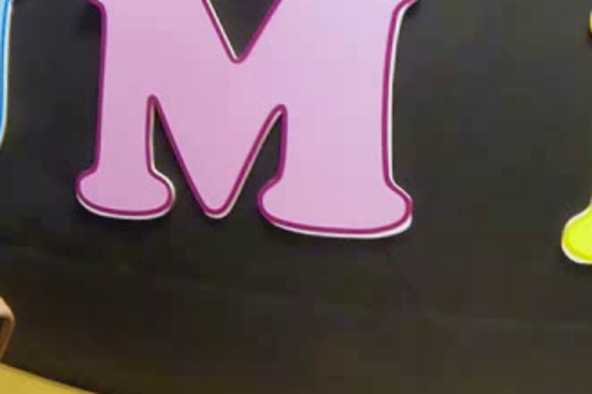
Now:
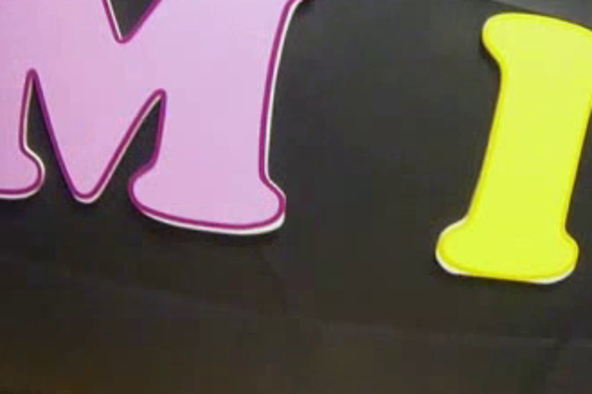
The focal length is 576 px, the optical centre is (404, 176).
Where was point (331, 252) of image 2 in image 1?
[460, 250]
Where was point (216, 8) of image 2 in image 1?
[326, 21]
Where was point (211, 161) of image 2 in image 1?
[336, 169]
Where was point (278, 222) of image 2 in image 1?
[405, 224]
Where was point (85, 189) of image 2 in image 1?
[216, 206]
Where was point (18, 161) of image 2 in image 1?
[148, 183]
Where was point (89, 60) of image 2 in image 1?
[206, 81]
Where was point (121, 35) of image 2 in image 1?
[235, 55]
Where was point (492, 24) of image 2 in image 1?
out of view
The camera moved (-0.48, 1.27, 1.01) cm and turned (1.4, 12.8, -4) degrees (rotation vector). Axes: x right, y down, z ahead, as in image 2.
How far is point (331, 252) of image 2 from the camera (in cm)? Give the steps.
Same point in image 1: (460, 250)
Lens distortion: too large to triangulate
Depth by eye ≈ 54.8 cm
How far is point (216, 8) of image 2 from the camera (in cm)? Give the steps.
Same point in image 1: (326, 21)
Lens distortion: too large to triangulate
Depth by eye ≈ 49.0 cm
